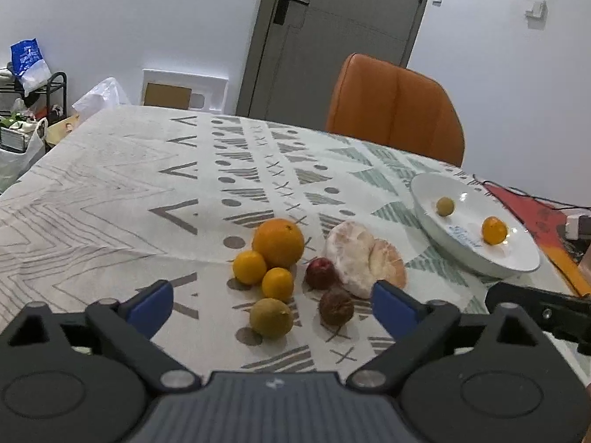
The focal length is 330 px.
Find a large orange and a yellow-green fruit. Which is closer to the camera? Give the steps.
Large orange: pixel (278, 237), depth ≈ 24.2 cm
Yellow-green fruit: pixel (271, 318), depth ≈ 19.1 cm
Comparison: 19.1 < 24.2
Closer: yellow-green fruit
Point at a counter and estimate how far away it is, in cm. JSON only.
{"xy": [102, 194], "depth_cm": 27.2}
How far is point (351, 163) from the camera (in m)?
0.47
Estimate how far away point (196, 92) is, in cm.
159.8
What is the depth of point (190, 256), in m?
0.24
